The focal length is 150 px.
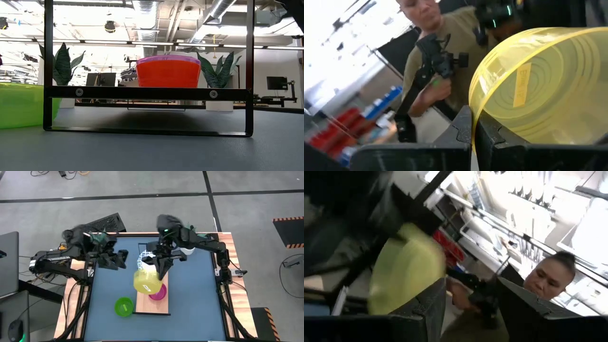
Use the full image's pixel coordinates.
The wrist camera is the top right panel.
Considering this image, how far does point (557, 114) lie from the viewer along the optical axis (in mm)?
145

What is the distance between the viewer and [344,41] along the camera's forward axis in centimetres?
290.3

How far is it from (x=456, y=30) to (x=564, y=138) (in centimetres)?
62.5

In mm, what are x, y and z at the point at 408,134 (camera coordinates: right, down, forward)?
(-168, 166, 527)

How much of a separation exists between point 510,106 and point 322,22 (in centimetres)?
383.2

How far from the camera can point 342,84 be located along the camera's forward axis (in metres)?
3.039

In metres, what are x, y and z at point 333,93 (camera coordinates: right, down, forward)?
(-2.482, 0.147, 3.036)

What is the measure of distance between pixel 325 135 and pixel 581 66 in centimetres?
381.3

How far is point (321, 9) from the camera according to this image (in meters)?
2.737

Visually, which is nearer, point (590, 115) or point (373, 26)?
point (590, 115)

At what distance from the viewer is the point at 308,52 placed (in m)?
2.851

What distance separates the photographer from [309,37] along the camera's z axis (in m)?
2.802

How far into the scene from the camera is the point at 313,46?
2842 mm

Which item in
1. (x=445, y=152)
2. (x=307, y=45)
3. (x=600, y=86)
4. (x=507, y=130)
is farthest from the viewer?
(x=307, y=45)

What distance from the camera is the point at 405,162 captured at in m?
0.036

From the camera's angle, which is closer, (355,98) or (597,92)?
(597,92)

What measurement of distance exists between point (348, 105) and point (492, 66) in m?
3.760
